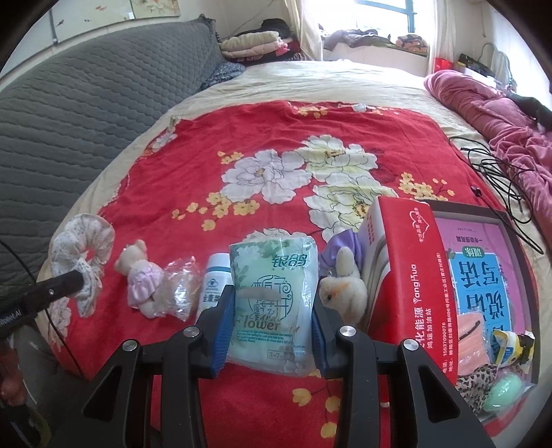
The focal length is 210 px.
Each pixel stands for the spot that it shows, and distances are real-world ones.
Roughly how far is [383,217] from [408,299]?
7.6 centimetres

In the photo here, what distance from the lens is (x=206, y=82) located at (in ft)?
3.429

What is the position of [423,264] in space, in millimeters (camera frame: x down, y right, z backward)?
(23, 122, -139)

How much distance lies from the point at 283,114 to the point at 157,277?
479 millimetres

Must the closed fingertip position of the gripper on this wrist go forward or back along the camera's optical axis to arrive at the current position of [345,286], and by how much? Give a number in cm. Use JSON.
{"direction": "forward", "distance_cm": 2.9}

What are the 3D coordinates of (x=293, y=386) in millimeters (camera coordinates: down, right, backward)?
(144, 21, -167)

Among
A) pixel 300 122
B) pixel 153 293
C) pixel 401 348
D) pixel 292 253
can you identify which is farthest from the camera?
pixel 300 122

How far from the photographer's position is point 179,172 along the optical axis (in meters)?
0.420

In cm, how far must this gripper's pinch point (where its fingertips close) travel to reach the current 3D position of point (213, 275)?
10.3

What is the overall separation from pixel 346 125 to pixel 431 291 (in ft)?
1.427

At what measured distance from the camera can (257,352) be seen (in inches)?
3.88

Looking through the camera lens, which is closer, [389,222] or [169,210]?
[389,222]

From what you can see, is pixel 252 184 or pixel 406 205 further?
pixel 252 184

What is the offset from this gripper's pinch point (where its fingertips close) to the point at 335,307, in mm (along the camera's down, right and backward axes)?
(22, 51, -33)

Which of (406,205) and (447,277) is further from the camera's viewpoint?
(406,205)

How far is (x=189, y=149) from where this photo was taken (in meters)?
0.480

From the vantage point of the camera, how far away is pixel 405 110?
1.565ft

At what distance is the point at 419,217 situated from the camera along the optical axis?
0.541 feet

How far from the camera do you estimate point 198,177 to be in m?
0.393

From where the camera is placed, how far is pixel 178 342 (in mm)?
70

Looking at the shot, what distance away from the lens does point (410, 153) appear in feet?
1.176

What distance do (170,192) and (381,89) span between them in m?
0.919

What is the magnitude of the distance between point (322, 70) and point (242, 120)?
0.872 meters

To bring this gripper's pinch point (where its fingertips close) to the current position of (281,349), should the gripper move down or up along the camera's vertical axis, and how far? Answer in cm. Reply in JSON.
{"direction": "down", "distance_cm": 1.9}

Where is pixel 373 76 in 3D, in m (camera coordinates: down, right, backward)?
(-0.898, 0.569, -0.842)

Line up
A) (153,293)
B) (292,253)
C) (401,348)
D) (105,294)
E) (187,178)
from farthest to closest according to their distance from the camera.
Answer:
1. (187,178)
2. (105,294)
3. (153,293)
4. (292,253)
5. (401,348)

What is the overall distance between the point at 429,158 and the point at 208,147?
51.1 centimetres
